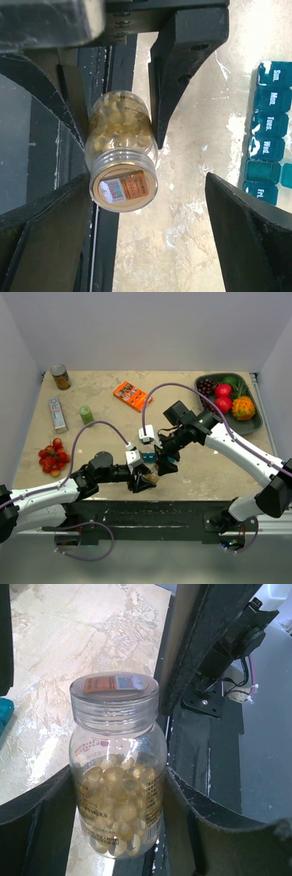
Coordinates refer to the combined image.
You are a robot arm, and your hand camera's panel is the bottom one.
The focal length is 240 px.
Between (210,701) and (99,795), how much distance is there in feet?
1.06

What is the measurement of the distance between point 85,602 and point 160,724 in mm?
281

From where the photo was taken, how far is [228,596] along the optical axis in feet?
0.21

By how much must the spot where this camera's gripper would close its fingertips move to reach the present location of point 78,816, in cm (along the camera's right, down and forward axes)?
(-5.8, 6.9, 10.5)

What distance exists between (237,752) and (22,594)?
440 millimetres

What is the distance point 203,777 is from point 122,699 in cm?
26.0

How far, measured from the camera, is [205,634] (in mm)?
75

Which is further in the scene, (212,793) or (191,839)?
(212,793)

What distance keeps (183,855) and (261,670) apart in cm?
49.7

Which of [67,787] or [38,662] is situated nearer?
[67,787]

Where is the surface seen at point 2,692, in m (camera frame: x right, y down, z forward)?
(-0.066, -0.017, 0.105)

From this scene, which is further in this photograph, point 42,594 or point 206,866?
point 42,594

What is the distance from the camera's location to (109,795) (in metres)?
0.11

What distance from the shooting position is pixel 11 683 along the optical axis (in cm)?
11.1

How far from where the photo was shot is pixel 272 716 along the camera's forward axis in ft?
1.43

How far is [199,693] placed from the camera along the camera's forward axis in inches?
15.53

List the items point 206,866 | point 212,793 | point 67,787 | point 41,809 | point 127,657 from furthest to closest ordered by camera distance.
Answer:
point 127,657
point 212,793
point 67,787
point 41,809
point 206,866

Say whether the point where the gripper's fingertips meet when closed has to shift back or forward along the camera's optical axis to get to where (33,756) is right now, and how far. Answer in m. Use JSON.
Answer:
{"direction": "forward", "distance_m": 0.122}

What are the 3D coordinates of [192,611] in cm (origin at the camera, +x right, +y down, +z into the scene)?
(1.3, -3.5, 7.0)

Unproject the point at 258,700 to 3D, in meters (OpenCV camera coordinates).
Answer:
(0.207, -0.055, 0.446)

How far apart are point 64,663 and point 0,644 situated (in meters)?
0.27

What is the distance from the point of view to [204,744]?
0.35m

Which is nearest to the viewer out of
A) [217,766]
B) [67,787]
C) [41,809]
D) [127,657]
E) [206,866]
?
[206,866]

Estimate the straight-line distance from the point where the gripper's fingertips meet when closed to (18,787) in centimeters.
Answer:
16.2

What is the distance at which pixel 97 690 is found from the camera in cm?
10.0

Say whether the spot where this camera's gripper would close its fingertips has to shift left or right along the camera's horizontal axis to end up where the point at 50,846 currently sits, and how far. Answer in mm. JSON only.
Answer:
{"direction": "left", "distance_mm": 22}

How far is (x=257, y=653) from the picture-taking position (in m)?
0.52
